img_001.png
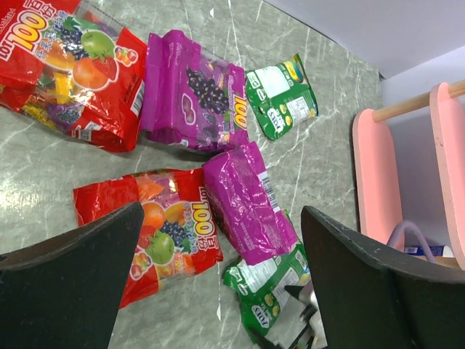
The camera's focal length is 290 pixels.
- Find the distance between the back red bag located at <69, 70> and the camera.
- 292 millimeters
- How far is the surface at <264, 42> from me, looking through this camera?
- 571 millimeters
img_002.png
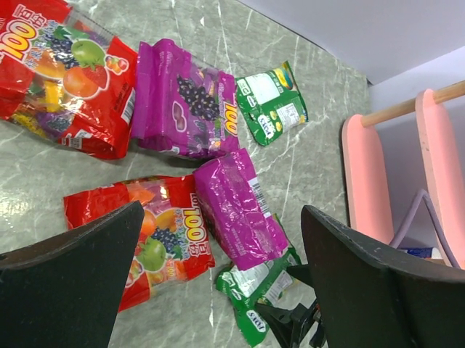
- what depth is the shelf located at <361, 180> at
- 684 millimeters
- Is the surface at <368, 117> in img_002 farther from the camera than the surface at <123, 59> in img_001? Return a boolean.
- true
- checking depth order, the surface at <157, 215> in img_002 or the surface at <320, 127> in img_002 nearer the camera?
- the surface at <157, 215> in img_002
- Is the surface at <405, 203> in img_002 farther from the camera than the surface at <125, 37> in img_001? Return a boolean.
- true
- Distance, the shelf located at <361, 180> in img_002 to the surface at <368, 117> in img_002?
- 173 millimeters
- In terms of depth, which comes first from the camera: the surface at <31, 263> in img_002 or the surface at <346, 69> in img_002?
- the surface at <31, 263> in img_002
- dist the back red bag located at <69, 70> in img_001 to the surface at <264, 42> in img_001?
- 397 millimeters
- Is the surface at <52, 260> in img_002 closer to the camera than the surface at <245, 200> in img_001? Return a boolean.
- true
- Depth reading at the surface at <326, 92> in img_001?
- 673 millimeters
